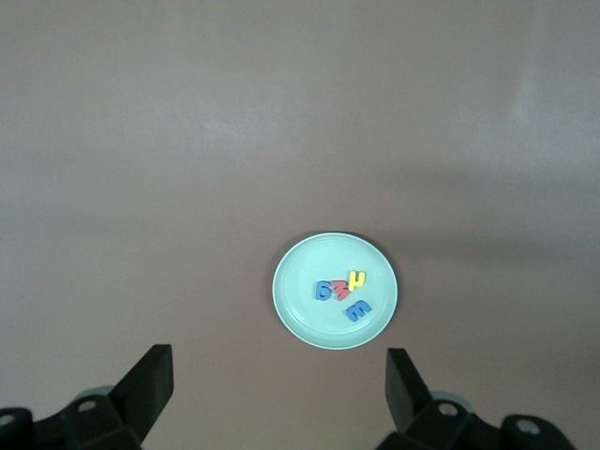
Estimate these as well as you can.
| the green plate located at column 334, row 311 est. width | 20 centimeters |
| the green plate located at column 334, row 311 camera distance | 61 centimeters |
